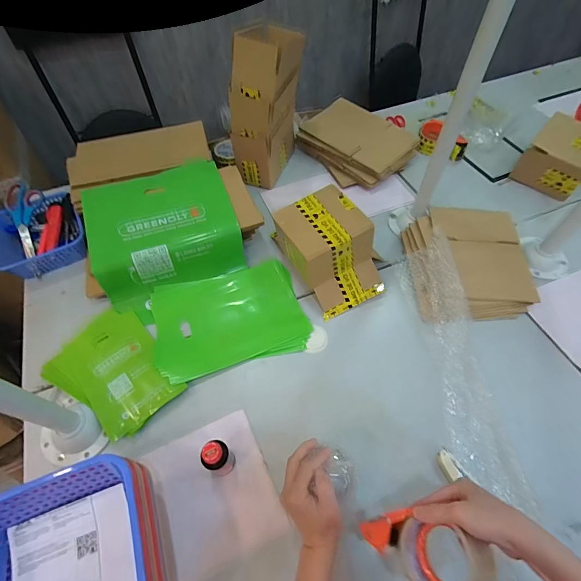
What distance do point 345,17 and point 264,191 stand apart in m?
0.937

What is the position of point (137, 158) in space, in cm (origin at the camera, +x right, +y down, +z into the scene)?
(-43.1, -37.1, 96.1)

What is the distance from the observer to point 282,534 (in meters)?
0.527

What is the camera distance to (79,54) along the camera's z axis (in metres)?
1.121

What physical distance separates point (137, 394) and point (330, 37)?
4.913 ft

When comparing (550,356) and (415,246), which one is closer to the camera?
(550,356)

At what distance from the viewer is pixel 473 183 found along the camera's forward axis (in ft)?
3.265

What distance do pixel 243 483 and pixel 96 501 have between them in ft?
0.699

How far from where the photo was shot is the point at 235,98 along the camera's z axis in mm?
783

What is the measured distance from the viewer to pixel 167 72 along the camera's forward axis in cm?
123.3

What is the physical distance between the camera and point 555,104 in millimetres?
1130

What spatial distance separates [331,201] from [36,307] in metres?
0.684

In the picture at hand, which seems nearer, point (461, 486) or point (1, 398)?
point (461, 486)

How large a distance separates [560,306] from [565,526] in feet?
1.408

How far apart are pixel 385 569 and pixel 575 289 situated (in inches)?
27.17

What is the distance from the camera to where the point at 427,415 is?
1.975ft

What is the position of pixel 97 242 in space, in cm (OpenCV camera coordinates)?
(-39.9, -10.0, 70.7)

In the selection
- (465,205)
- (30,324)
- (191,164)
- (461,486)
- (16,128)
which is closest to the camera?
(461,486)

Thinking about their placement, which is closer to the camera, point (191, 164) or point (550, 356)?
point (550, 356)

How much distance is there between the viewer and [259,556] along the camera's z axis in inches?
20.13

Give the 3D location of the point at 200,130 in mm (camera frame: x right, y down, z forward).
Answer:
(-248, -443, 945)

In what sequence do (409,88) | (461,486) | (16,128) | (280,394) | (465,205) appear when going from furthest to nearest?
(409,88), (16,128), (465,205), (280,394), (461,486)

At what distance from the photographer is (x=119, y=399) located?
614 millimetres
